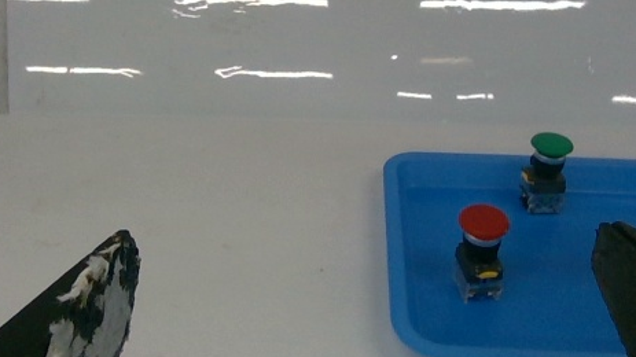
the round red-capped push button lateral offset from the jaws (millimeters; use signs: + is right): 119
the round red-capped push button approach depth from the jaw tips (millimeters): 254
